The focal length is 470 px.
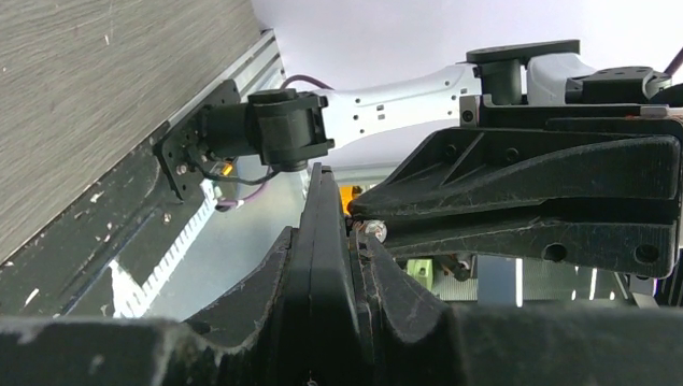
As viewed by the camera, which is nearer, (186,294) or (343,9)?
(186,294)

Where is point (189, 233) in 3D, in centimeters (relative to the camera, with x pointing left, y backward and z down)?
(16.7, -51.3, 4.5)

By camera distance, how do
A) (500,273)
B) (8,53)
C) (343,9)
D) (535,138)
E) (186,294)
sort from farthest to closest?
(500,273), (343,9), (186,294), (8,53), (535,138)

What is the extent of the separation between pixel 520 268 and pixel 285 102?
2.270 ft

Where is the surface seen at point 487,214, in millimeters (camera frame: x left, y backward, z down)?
(-58, -185, 8)

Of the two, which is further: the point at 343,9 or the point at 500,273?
the point at 500,273

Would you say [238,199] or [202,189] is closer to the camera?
[202,189]

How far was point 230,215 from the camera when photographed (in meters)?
0.61

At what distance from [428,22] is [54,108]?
0.56 m

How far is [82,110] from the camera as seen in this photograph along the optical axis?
1.239 feet

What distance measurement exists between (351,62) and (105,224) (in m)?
0.52

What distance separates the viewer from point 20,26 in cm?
32.5

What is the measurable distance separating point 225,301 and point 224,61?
588 millimetres

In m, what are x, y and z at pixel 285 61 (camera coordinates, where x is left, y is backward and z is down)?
(0.099, -0.815, -0.233)

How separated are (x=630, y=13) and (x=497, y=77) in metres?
0.31

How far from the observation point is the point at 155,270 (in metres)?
0.45

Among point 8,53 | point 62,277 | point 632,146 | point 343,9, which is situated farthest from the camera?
point 343,9

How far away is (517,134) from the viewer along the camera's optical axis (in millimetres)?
202

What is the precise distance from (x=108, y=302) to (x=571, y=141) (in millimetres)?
369

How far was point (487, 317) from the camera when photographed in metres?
0.03

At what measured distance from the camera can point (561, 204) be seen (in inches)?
7.34

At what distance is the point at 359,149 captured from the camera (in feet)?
2.93

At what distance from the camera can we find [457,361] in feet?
0.11
